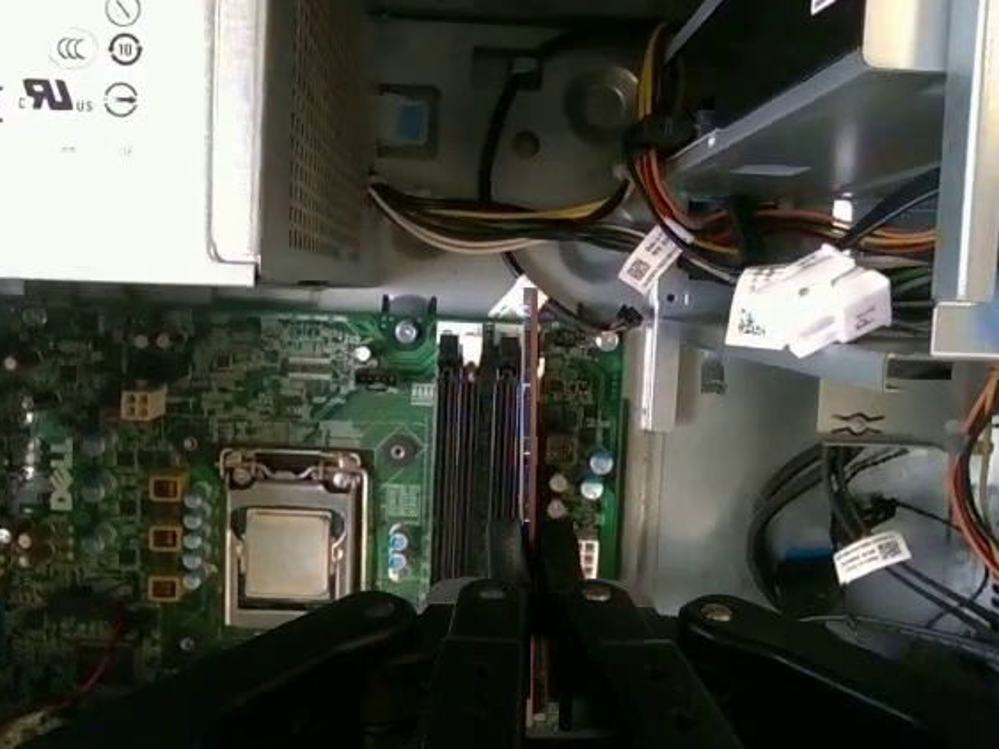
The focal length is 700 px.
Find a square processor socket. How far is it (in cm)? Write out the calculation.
Location: (286, 544)
Edges: (287, 510), (287, 600)
Size in the image = 600 - 510 = 90 px
Physical size ~ 3.4 cm
Depth = focal length * physical size / size in the image = 700 * 3.4 / 90 = 26.4 cm
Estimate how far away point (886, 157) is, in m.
0.169
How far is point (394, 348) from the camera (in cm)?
25.3
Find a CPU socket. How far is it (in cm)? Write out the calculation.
Location: (293, 501)
Edges: (226, 538), (364, 538)
Size in the image = 364 - 226 = 138 px
Physical size ~ 4.9 cm
Depth = focal length * physical size / size in the image = 700 * 4.9 / 138 = 24.9 cm
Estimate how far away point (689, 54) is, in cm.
19.6
